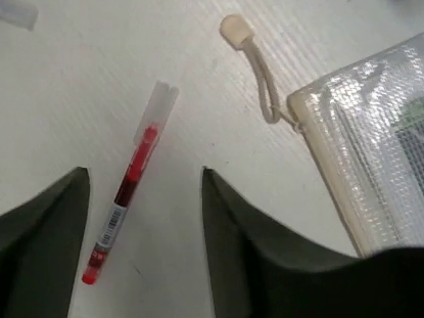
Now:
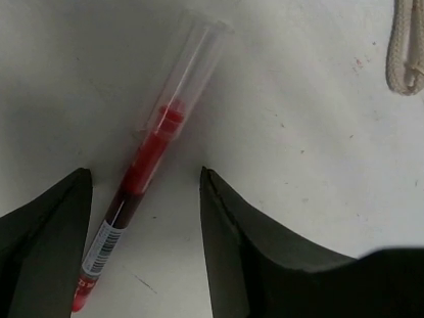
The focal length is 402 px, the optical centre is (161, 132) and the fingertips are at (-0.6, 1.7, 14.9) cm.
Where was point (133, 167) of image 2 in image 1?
[132, 162]
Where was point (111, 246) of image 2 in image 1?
[116, 221]
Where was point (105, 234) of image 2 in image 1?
[112, 210]
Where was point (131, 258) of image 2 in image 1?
[127, 241]
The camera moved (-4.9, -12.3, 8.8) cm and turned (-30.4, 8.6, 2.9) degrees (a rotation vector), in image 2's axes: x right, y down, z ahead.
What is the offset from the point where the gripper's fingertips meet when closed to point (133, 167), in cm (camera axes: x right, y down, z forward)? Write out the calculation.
Match in image 1: (132, 162)
Lens distortion: small
Without the rotation = (132, 162) rotated by (30.4, -8.6, -2.9) degrees = (58, -64)
Shift in y = -64 − 167 = -231 px
Pixels from centre = -64 − 132 = -196 px
Depth = (focal length × move down − pixels from centre × move ahead) ÷ shift = (402 × (-12.3) − (-196) × 8.8) ÷ (-231) = (-4944.6 − (-1724.8)) ÷ (-231) = -3219.8 ÷ (-231) = 13.9 cm
Right of the camera = (x − centre x) × depth ÷ focal length = (133 − 161) × 13.9 ÷ 402 = -1.0 cm
Down from the camera = (y − centre y) × depth ÷ focal length = (167 − 132) × 13.9 ÷ 402 = 1.2 cm
Offset = (right, down, depth) − fingertips = (-1.0, 1.2, 13.9) − (-0.6, 1.7, 14.9) = (-0.4, -0.5, -1.0) cm
Is that point where the fingertips would close? maybe
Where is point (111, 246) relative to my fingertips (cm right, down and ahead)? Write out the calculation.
Match in image 1: (116, 221)
Lens distortion: small
Without the rotation = (116, 221) rotated by (30.4, -8.6, -2.9) degrees = (49, 5)
Shift in y = 5 − 246 = -241 px
Pixels from centre = 5 − 132 = -127 px
Depth = (focal length × move down − pixels from centre × move ahead) ÷ shift = (402 × (-12.3) − (-127) × 8.8) ÷ (-241) = (-4944.6 − (-1117.6)) ÷ (-241) = -3827 ÷ (-241) = 15.9 cm
Right of the camera = (x − centre x) × depth ÷ focal length = (111 − 161) × 15.9 ÷ 402 = -2.0 cm
Down from the camera = (y − centre y) × depth ÷ focal length = (246 − 132) × 15.9 ÷ 402 = 4.5 cm
Offset = (right, down, depth) − fingertips = (-2.0, 4.5, 15.9) − (-0.6, 1.7, 14.9) = (-1.4, 2.8, 1.0) cm
Is that point where the fingertips would close? no
